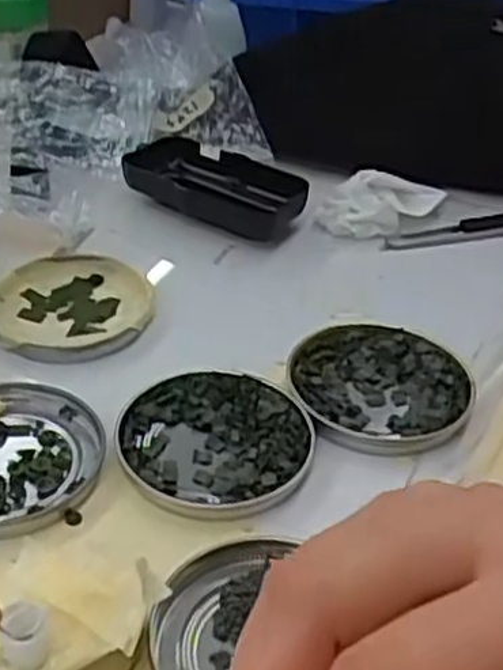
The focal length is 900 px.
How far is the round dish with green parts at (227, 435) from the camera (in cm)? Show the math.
Edge pixels: (115, 441), (315, 441)
True span ≈ 8.2 cm
Span in pixels = 315 − 115 = 200 px
Distance = focal length × true span / span in pixels = 900 × 8.2 / 200 = 36.9 cm
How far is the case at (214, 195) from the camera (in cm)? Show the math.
Edge pixels: (127, 153), (298, 217)
True span ≈ 10.7 cm
Span in pixels = √((298 − 127)² + (217 − 153)²) = 183 px
Distance = focal length × true span / span in pixels = 900 × 10.7 / 183 = 52.6 cm
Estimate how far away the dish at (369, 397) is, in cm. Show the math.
Edge pixels: (291, 389), (476, 389)
True span ≈ 8.1 cm
Span in pixels = 476 − 291 = 185 px
Distance = focal length × true span / span in pixels = 900 × 8.1 / 185 = 39.4 cm
